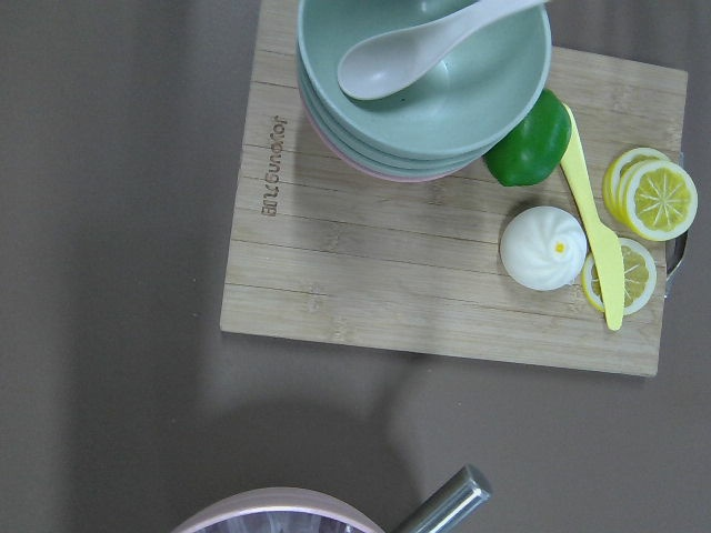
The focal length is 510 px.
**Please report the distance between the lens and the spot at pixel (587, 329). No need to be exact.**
39 cm

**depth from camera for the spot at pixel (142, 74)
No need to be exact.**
36 cm

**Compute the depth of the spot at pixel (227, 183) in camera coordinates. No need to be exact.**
37 cm

